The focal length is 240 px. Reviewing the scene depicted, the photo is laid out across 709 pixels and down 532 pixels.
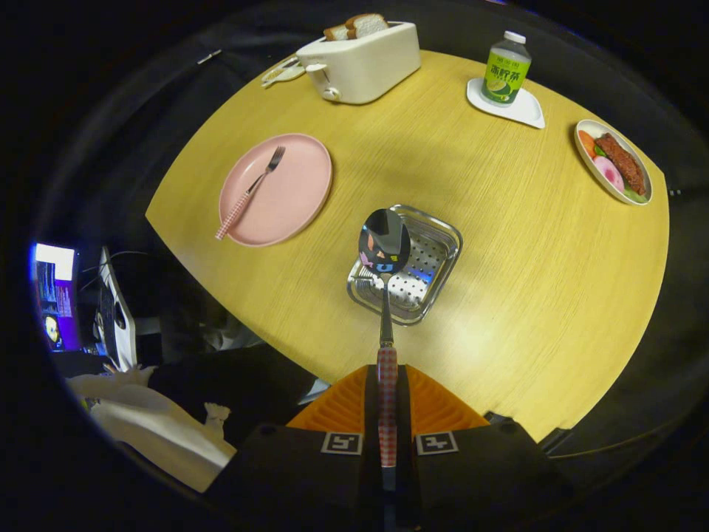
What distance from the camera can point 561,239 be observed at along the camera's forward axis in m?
0.232

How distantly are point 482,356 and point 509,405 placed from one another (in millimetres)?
105

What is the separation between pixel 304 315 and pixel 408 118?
373 millimetres

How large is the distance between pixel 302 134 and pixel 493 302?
391mm

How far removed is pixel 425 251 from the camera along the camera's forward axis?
275 mm

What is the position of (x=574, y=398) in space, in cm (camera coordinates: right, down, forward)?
(32.5, 23.4, 19.3)

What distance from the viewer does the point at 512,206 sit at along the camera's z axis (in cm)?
25.7

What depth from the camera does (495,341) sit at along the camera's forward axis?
0.247 m

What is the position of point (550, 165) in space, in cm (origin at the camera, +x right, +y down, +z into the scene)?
(28.2, -18.0, 24.2)

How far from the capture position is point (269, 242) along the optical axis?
31.4 centimetres

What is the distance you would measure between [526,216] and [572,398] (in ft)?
1.085

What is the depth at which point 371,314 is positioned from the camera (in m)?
0.292

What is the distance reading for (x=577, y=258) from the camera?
0.729ft

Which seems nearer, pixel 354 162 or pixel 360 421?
pixel 360 421

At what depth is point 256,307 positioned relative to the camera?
1.108ft

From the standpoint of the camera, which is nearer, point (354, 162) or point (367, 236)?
point (367, 236)

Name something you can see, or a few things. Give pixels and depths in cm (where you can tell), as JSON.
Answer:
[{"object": "oval dish", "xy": [585, 156]}, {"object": "lit screen", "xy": [55, 295]}, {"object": "small white tray", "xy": [521, 109]}, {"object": "white toaster", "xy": [362, 63]}, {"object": "green-labelled bottle", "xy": [506, 70]}, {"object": "round wooden table", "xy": [502, 244], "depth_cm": 25.7}]

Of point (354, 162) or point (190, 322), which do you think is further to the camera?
point (190, 322)
